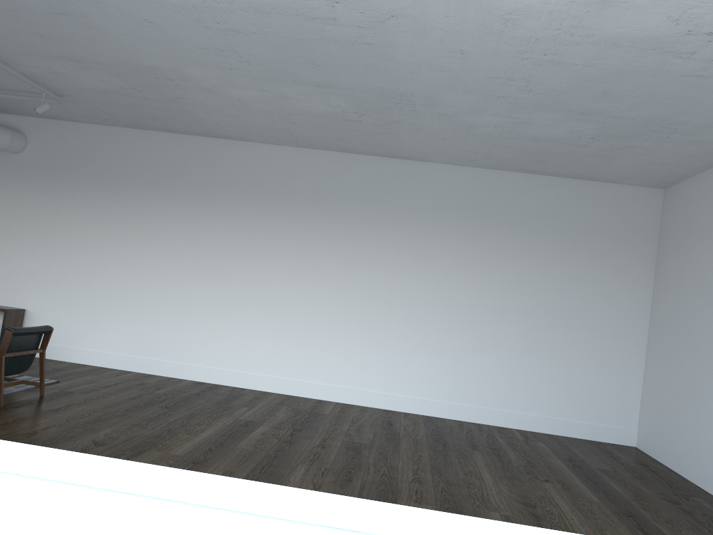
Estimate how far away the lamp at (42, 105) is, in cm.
679.7
